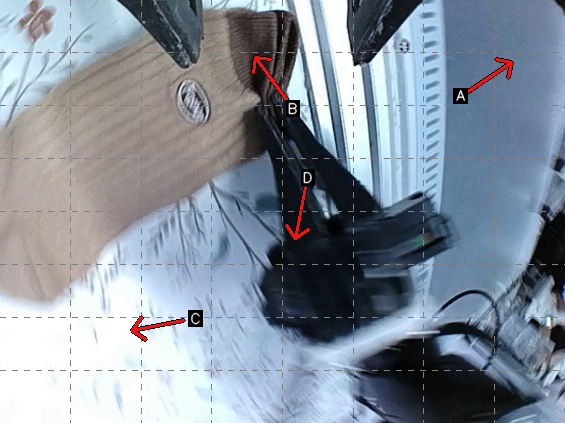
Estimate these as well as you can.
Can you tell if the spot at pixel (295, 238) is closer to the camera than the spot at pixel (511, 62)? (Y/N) Y
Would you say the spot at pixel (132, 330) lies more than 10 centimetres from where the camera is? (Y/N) Y
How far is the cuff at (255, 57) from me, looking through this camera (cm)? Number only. 15.5
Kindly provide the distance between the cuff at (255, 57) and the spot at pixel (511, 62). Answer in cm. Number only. 29.4
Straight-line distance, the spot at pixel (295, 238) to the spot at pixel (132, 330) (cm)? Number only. 14.2
